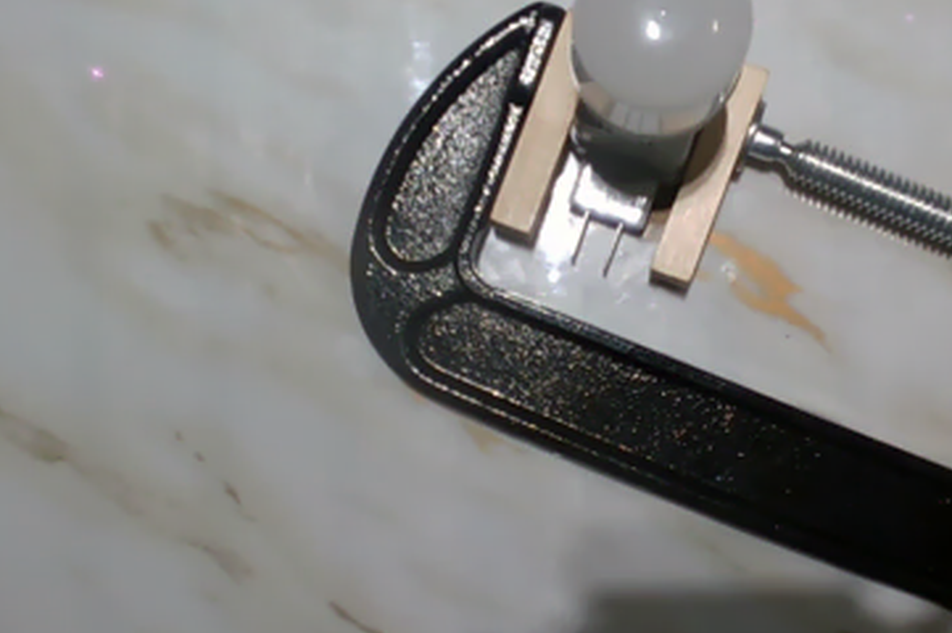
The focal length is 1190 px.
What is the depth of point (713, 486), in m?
0.42
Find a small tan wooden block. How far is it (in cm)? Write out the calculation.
Pixel: (718, 151)
Endpoints: (666, 283), (751, 67)
Apparent size = √((751 − 666)² + (283 − 67)²) = 232 px
Real size ≈ 7.7 cm
Distance from the camera = focal length × real size / apparent size = 1190 × 7.7 / 232 = 39.5 cm
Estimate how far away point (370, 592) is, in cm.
42.7
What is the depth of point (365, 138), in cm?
42.4
